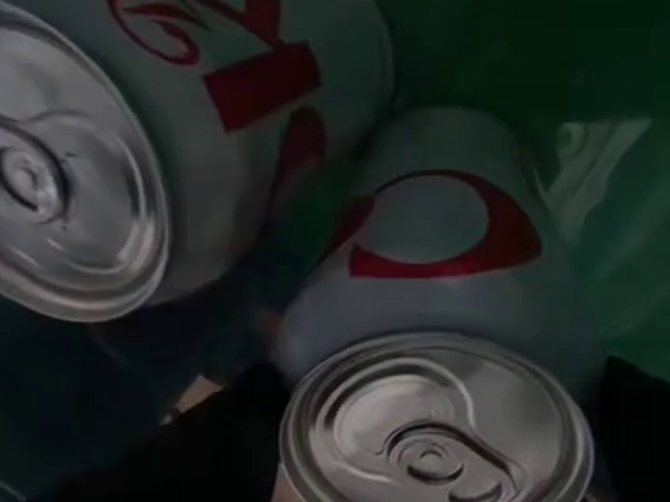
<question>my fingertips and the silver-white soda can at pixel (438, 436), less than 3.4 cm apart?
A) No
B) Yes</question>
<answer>B</answer>
